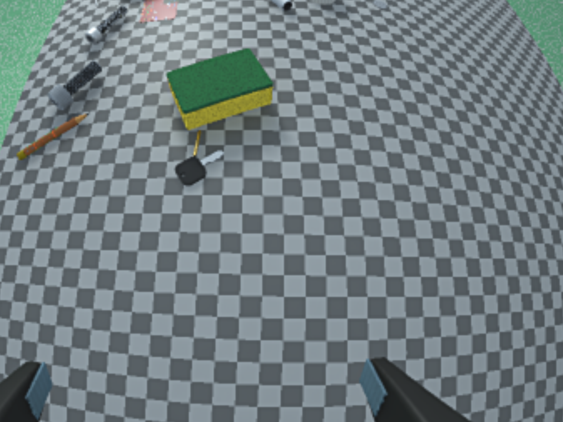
Between the sponge at (x=219, y=87) and the pen at (x=50, y=137), the distance is 206 mm.
Checking the card at (x=159, y=5) against the sponge at (x=219, y=87), the one with less depth is the sponge.
The depth of the pen at (x=50, y=137) is 347 mm.
A string stretched from the surface at (x=177, y=187) to the surface at (x=321, y=384) would measure 231 mm.
